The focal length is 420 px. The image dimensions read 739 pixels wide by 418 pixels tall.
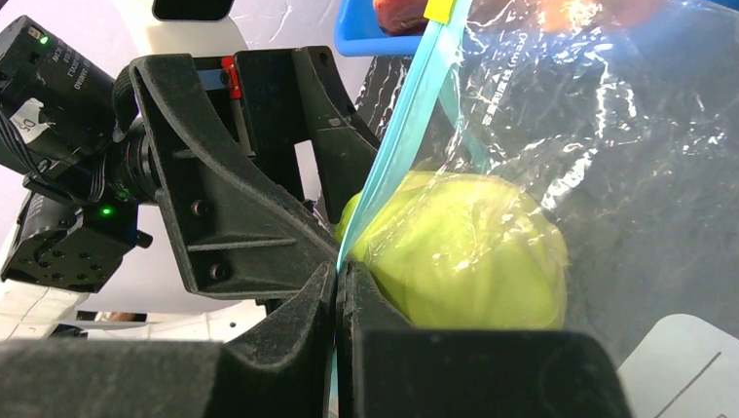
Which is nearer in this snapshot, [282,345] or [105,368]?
[105,368]

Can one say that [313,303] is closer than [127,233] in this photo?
Yes

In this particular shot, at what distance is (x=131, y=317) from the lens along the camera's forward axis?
67.9 cm

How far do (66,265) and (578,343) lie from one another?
0.314 metres

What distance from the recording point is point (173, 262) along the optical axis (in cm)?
70.6

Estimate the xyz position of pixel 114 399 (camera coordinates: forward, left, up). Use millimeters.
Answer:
(30, 19, -14)

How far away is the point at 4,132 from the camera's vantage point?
0.202m

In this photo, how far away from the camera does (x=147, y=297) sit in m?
0.709

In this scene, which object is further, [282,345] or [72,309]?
[72,309]

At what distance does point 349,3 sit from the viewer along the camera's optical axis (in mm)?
494

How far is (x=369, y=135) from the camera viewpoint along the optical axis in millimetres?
228

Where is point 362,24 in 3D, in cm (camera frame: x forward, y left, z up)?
(49.8, 0.8, 21.5)

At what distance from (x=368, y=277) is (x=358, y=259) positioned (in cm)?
1.5

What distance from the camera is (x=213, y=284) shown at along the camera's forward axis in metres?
0.182

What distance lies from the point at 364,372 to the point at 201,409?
12 mm

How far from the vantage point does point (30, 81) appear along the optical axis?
191 millimetres

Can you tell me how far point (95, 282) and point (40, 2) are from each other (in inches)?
15.85
